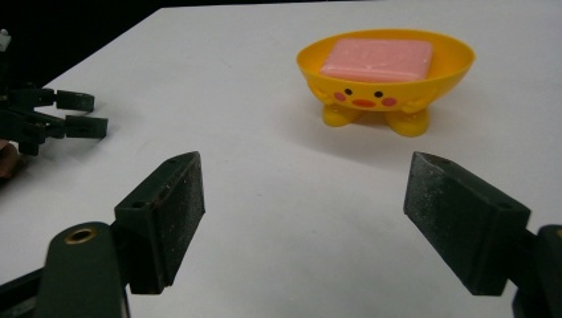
<question>Let me know the depth of point (x=526, y=137). No need to be exact. Reply in plain English.</question>
<answer>Around 20 cm.</answer>
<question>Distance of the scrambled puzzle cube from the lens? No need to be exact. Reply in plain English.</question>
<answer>This image doesn't seem to have a scrambled puzzle cube in it.</answer>
<question>Does the photo show a bowl?</question>
<answer>yes</answer>
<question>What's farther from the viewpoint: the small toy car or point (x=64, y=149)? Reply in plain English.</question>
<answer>No small toy car in view, so I can't say.</answer>
<question>If I'm looking through this camera, how far away is the soap? No need to be exact. Reply in plain English.</question>
<answer>Roughly 21 cm from the viewpoint.</answer>
